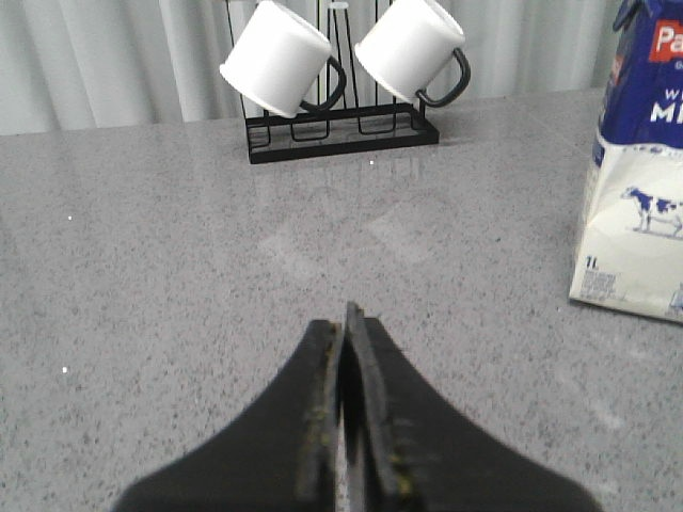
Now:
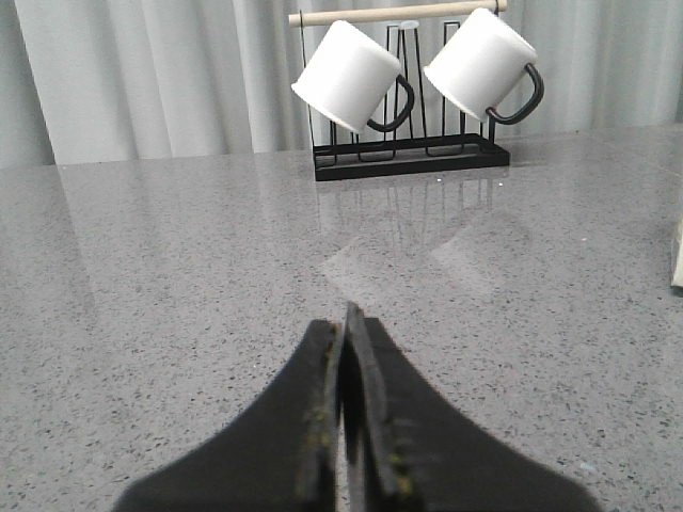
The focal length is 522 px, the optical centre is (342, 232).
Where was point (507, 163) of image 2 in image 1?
[436, 141]
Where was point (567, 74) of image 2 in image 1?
[496, 39]
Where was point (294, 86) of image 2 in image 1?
[221, 68]
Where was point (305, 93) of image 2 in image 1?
[233, 77]
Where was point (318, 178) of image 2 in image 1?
[252, 160]
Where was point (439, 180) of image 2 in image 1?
[371, 161]
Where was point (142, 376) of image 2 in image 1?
[88, 418]
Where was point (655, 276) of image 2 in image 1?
[556, 283]
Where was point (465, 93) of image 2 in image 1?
[396, 76]
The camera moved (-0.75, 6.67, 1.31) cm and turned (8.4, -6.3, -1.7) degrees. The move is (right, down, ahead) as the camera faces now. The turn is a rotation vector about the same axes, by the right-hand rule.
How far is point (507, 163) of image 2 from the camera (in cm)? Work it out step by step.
Same point in image 1: (436, 141)
Lens distortion: small
Without the rotation = (436, 141) rotated by (-8.4, 6.3, 1.7) degrees = (497, 221)
Disparity in y = 221 - 163 = 58 px
Pixels from centre = 221 - 232 = -11 px
Depth = (focal length × move down - pixels from centre × move ahead) / disparity = (522 × 6.67 - (-11) × 1.31) / 58 = (3481.74 - (-14.41)) / 58 = 3496.15 / 58 = 60.3 cm
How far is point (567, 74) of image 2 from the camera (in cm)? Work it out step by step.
Same point in image 1: (496, 39)
Lens distortion: small
Without the rotation = (496, 39) rotated by (-8.4, 6.3, 1.7) degrees = (557, 122)
Disparity in y = 122 - 74 = 48 px
Pixels from centre = 122 - 232 = -110 px
Depth = (focal length × move down - pixels from centre × move ahead) / disparity = (522 × 6.67 - (-110) × 1.31) / 48 = (3481.74 - (-144.1)) / 48 = 3625.84 / 48 = 75.5 cm
